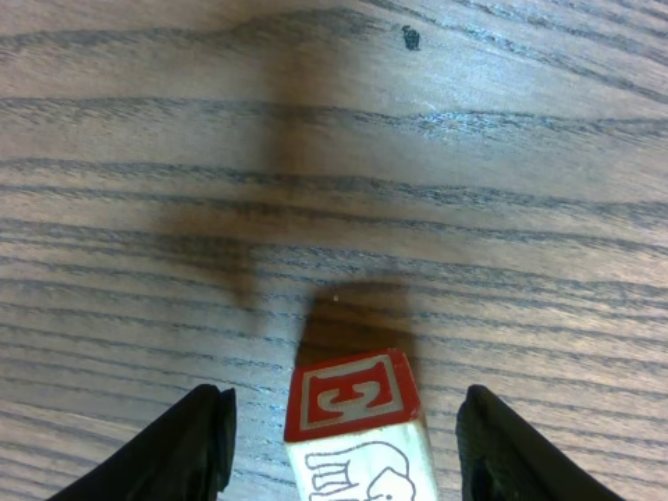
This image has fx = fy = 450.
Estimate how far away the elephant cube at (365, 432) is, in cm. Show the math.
Actual span ≈ 2.8 cm
Opposite edges: (286, 448), (423, 422)
Apparent span = √((423 − 286)² + (448 − 422)²) = 139 px
Depth = focal length × actual span / apparent span = 450 × 2.8 / 139 = 9.1 cm
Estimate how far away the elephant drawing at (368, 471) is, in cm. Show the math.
Actual span ≈ 2.0 cm
Opposite edges: (311, 471), (408, 471)
Apparent span = 408 − 311 = 97 px
Depth = focal length × actual span / apparent span = 450 × 2.0 / 97 = 9.3 cm
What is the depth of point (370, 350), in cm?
11.9
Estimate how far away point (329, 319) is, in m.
0.12
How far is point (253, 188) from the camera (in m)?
0.11
